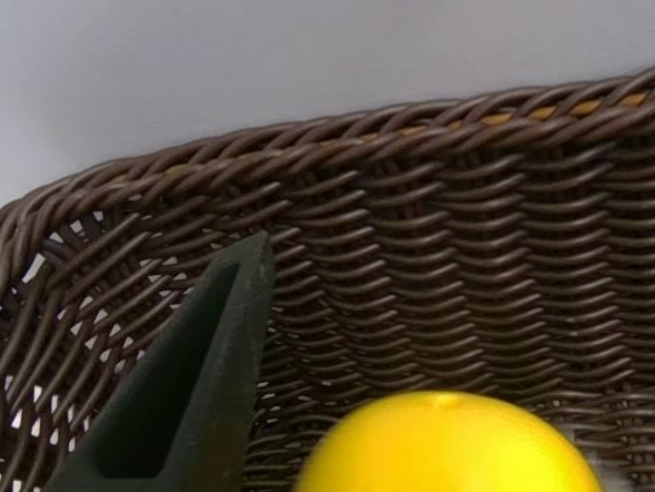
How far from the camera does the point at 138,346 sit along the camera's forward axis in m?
0.211

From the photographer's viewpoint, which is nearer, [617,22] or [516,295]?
[617,22]

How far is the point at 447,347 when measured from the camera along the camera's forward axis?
215mm

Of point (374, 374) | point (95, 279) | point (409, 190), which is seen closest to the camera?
point (409, 190)

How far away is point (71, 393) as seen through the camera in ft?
0.638

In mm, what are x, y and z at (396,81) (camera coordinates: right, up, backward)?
(17, 39, -173)

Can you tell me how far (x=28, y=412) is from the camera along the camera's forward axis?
0.601 ft

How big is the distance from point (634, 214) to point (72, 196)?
0.143 m

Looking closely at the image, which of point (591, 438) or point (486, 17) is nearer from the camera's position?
point (486, 17)

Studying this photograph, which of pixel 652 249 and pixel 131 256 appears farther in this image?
pixel 131 256

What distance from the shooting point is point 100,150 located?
8.03 inches

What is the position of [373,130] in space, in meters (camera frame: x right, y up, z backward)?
(0.012, 0.028, -0.176)

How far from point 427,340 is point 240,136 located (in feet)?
0.266

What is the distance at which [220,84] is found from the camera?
0.591 feet

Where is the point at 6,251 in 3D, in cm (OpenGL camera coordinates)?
(-7.9, -0.2, -19.0)

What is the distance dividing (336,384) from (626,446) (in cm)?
9.3

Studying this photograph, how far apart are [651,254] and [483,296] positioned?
0.047 m

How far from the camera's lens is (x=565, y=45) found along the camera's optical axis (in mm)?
158

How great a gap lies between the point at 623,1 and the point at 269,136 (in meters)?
0.088

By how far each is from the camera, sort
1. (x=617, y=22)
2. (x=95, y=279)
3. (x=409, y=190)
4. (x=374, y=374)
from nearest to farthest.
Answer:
(x=617, y=22) < (x=409, y=190) < (x=95, y=279) < (x=374, y=374)

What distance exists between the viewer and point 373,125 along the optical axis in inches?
6.89

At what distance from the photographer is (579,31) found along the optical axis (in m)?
0.155

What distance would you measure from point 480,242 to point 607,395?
2.84 inches
